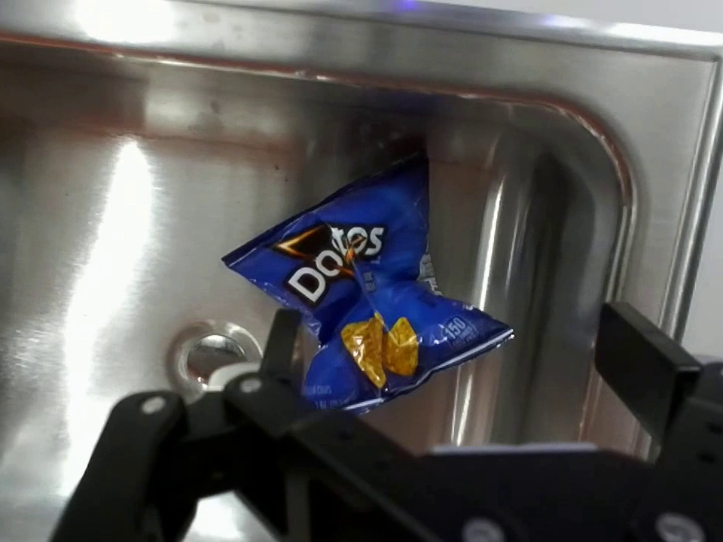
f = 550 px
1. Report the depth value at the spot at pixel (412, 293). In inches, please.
The camera is 12.5 inches from the spot at pixel (412, 293).
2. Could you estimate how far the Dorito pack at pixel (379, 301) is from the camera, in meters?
Around 0.313 meters.
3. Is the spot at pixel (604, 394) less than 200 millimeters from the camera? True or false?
False.
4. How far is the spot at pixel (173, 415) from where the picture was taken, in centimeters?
That's 10.4 centimeters.
